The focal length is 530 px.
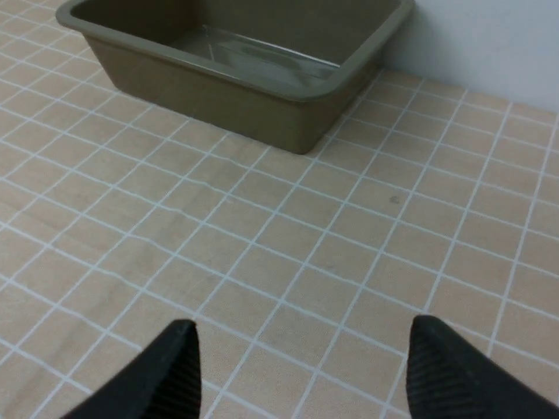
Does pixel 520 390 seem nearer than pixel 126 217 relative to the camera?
Yes

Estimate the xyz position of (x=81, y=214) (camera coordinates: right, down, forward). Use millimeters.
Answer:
(-168, 4, 451)

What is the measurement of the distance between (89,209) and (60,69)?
0.244 m

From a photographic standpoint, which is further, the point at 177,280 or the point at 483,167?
the point at 483,167

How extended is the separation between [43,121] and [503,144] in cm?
45.8

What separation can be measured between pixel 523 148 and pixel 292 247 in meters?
0.254

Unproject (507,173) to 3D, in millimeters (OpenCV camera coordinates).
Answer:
(207, -32, 478)

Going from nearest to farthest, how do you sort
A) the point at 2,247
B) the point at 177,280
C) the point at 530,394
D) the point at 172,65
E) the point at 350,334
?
the point at 530,394 → the point at 350,334 → the point at 177,280 → the point at 2,247 → the point at 172,65

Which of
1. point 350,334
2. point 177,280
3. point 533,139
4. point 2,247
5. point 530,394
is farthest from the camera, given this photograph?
point 533,139

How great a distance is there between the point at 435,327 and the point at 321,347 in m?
0.259

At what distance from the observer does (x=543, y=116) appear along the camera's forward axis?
21.26 inches

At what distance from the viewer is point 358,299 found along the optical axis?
1.255ft

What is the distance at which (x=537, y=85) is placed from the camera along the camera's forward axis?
1.777ft

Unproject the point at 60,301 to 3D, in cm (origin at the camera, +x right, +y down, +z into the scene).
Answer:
(-15.9, 6.7, 38.8)

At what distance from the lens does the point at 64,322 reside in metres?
0.375

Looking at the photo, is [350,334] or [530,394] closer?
[530,394]

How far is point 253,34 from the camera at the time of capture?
650 millimetres

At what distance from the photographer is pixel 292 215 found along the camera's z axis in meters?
0.445

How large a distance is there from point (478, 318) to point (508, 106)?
28.1cm

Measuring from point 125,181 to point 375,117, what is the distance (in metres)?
0.256

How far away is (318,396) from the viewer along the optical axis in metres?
0.330

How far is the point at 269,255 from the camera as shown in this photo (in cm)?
41.4

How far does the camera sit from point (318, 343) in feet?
1.170
